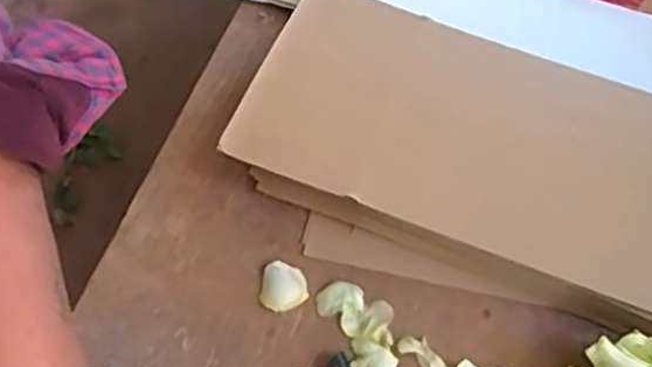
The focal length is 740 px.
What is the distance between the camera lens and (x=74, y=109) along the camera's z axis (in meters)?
0.346

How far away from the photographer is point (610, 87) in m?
0.650

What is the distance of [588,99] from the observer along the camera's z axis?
639mm

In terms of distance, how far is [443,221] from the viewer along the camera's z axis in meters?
0.565

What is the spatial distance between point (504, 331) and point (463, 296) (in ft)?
0.132

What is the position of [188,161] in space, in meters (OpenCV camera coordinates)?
(-0.118, -0.020, 0.638)

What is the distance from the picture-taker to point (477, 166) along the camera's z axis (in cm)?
59.6

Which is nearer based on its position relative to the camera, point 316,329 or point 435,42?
point 316,329

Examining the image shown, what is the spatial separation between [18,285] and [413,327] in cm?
33.7

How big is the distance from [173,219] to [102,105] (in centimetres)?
25.6

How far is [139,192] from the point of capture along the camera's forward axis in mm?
618

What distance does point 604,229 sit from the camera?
0.576 m

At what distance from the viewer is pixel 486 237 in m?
0.563

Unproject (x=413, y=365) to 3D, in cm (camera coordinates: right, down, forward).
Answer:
(6.5, 13.3, 56.1)

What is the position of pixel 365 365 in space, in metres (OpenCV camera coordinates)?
(0.029, 0.131, 0.555)

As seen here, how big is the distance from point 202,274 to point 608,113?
0.369m

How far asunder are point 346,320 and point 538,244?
157mm

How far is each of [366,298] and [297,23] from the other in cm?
24.7

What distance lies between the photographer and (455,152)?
0.599 m
